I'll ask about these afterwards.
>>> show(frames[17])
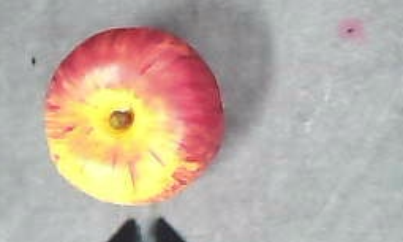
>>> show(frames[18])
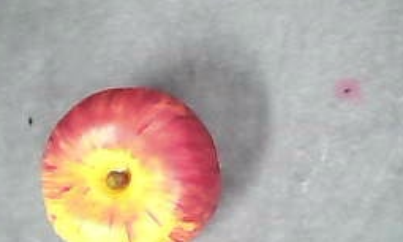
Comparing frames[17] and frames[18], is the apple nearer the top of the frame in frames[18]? no
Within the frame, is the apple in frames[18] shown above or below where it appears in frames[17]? below
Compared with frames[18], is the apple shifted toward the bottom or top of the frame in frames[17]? top
